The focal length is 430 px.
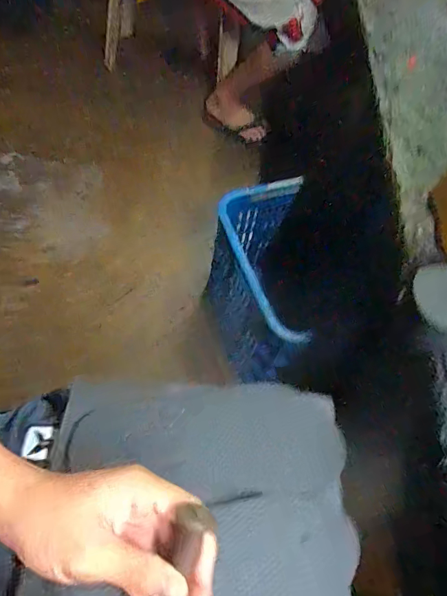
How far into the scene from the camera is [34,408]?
453mm

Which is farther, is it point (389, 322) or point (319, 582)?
point (389, 322)

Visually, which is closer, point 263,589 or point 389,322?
point 263,589

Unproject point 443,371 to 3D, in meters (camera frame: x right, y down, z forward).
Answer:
(0.219, 0.073, 0.419)

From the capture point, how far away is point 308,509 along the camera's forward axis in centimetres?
37.8

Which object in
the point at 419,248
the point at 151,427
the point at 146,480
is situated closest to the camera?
the point at 146,480

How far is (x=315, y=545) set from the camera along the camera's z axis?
1.208 ft

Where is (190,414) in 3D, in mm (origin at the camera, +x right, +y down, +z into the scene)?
(-31, 111, 410)

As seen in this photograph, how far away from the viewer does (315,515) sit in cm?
37.7

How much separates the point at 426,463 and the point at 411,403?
5.6 cm

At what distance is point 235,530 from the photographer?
1.208 feet

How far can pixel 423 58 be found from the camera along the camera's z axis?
0.713 meters

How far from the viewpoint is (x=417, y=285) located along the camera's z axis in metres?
0.414

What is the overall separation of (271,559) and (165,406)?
0.159 metres

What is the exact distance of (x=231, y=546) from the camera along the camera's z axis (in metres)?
0.364

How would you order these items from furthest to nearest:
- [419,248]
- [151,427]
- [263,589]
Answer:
[419,248], [151,427], [263,589]

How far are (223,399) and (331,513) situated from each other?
139 millimetres

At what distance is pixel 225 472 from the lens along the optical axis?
38.9cm

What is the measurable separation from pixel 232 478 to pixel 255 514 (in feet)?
0.114

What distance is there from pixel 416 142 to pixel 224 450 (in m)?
0.494

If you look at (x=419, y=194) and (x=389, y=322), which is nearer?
(x=389, y=322)

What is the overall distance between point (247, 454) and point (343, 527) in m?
0.104

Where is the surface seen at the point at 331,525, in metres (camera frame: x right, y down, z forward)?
(0.095, 0.199, 0.375)
